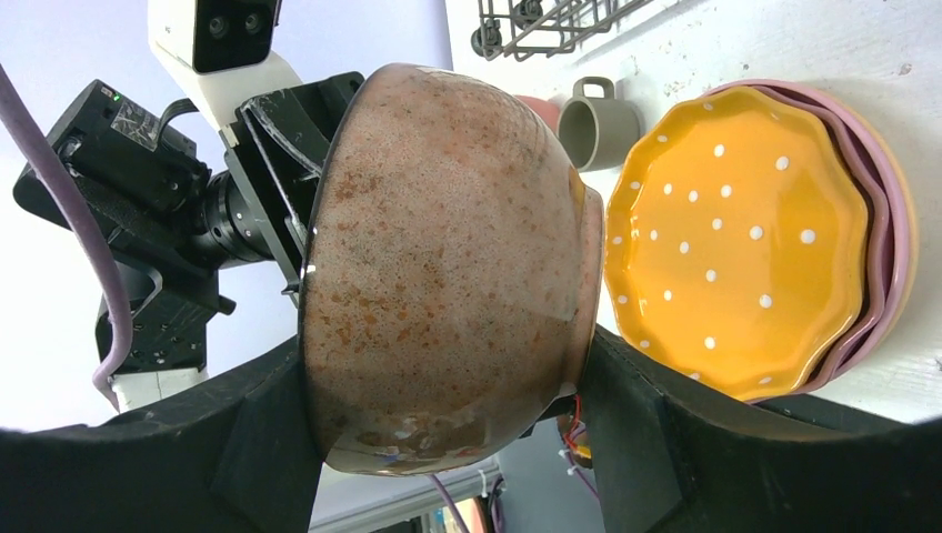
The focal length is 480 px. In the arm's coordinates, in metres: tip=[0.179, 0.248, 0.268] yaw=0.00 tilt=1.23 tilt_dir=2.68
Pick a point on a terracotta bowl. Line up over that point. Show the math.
Terracotta bowl: at (452, 272)
Spot straight below the gripper: (877, 235)
Error right in the image ≈ 0.033 m (measured parallel to the ground, though from here the point appears left of the landing spot)
Error up in the image ≈ 0.035 m (measured parallel to the ground, though from here the point appears below the landing spot)
Image right, in the arm's axes = (cos(yaw), sin(yaw)) = (cos(0.00), sin(0.00)) = (1.000, 0.000)
Image up, in the arm's axes = (-sin(yaw), cos(yaw)) = (0.000, 1.000)
Move = error right * image right + error up * image up = 0.033 * (1.000, 0.000) + 0.035 * (0.000, 1.000) = (0.033, 0.035) m
Target = tip + move = (0.179, 0.248) + (0.033, 0.035) = (0.212, 0.283) m
Length of the move = sqrt(0.033^2 + 0.035^2) = 0.048 m
Lined up before moving (within 0.02 m)? 0.048 >= 0.02, so no
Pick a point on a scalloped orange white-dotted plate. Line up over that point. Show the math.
Scalloped orange white-dotted plate: at (737, 215)
Spot straight below the gripper: (877, 235)
Error right in the image ≈ -0.078 m
Error up in the image ≈ -0.016 m (measured parallel to the ground, though from here the point appears above the landing spot)
Image right, in the arm's axes = (cos(yaw), sin(yaw)) = (cos(0.00), sin(0.00)) = (1.000, 0.000)
Image up, in the arm's axes = (-sin(yaw), cos(yaw)) = (0.000, 1.000)
Move = error right * image right + error up * image up = -0.078 * (1.000, 0.000) + (-0.016) * (0.000, 1.000) = (-0.078, -0.016) m
Target = tip + move = (0.179, 0.248) + (-0.078, -0.016) = (0.101, 0.232) m
Length of the move = sqrt((-0.078)^2 + (-0.016)^2) = 0.080 m
Lined up before moving (within 0.02 m)? 0.080 >= 0.02, so no
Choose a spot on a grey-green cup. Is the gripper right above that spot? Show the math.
Grey-green cup: at (600, 132)
Spot straight below the gripper: (877, 235)
Error right in the image ≈ -0.219 m
Error up in the image ≈ 0.012 m
Image right, in the arm's axes = (cos(yaw), sin(yaw)) = (cos(0.00), sin(0.00)) = (1.000, 0.000)
Image up, in the arm's axes = (-sin(yaw), cos(yaw)) = (0.000, 1.000)
Move = error right * image right + error up * image up = -0.219 * (1.000, 0.000) + 0.012 * (0.000, 1.000) = (-0.219, 0.012) m
Target = tip + move = (0.179, 0.248) + (-0.219, 0.012) = (-0.040, 0.260) m
Length of the move = sqrt((-0.219)^2 + 0.012^2) = 0.219 m
Lined up (within 0.02 m)? 0.219 >= 0.02, so no
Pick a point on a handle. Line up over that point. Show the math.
Handle: at (593, 80)
Spot straight below the gripper: (877, 235)
Error right in the image ≈ -0.265 m
Error up in the image ≈ 0.049 m
Image right, in the arm's axes = (cos(yaw), sin(yaw)) = (cos(0.00), sin(0.00)) = (1.000, 0.000)
Image up, in the arm's axes = (-sin(yaw), cos(yaw)) = (0.000, 1.000)
Move = error right * image right + error up * image up = -0.265 * (1.000, 0.000) + 0.049 * (0.000, 1.000) = (-0.265, 0.049) m
Target = tip + move = (0.179, 0.248) + (-0.265, 0.049) = (-0.086, 0.297) m
Length of the move = sqrt((-0.265)^2 + 0.049^2) = 0.269 m
Lined up before moving (within 0.02 m)? 0.269 >= 0.02, so no
